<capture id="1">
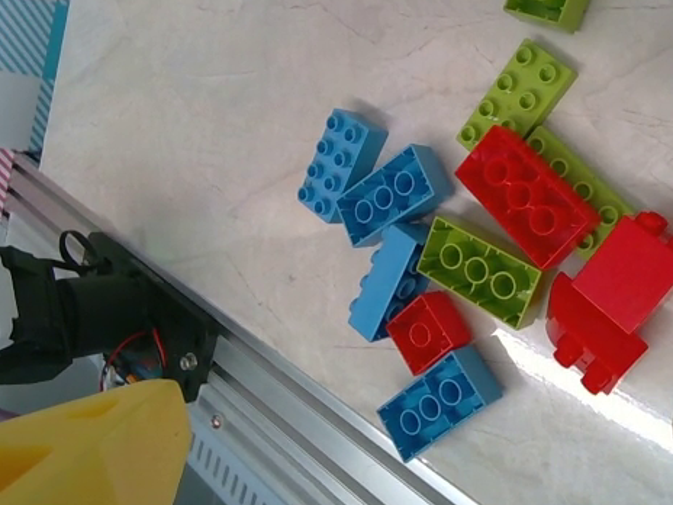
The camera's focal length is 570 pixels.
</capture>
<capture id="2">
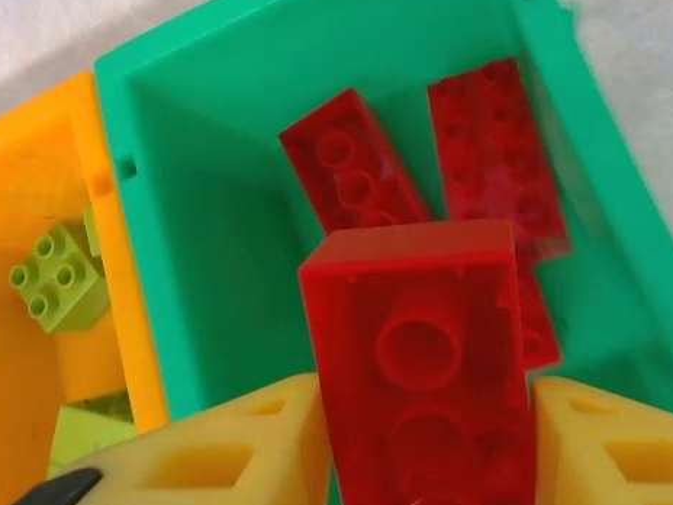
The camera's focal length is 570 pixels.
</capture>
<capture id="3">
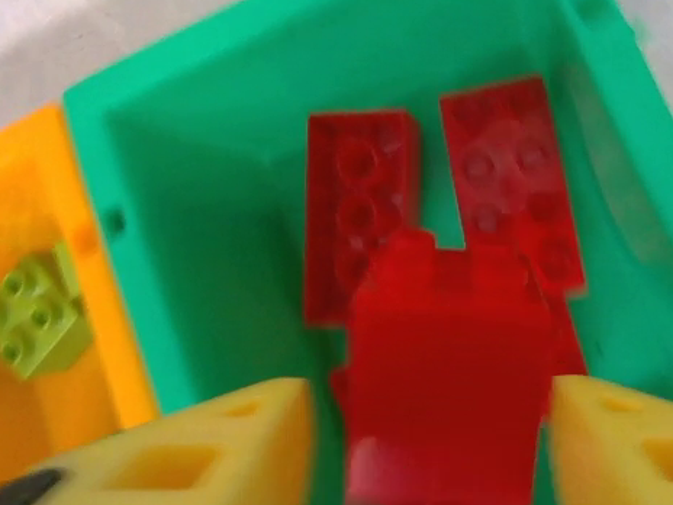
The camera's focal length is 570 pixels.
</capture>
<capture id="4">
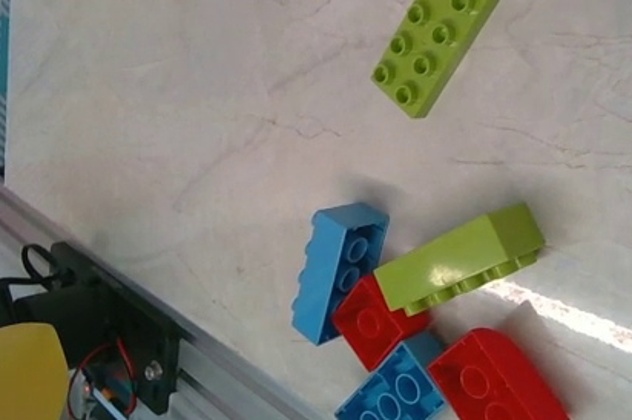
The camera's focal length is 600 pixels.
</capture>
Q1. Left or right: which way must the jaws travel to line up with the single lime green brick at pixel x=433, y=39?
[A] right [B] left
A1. A

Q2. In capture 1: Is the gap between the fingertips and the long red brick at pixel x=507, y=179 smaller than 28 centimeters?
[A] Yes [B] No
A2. A

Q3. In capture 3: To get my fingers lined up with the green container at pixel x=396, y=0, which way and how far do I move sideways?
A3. 0.7 centimeters left

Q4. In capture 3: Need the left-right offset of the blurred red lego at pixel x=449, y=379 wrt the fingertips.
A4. 0.3 centimeters right

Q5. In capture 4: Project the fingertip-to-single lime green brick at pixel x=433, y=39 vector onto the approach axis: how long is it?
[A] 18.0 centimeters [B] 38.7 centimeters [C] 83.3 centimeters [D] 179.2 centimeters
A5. A

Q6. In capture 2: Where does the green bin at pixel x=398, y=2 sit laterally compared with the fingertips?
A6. 0.8 centimeters left

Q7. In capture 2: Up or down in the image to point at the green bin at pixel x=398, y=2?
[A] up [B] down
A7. A

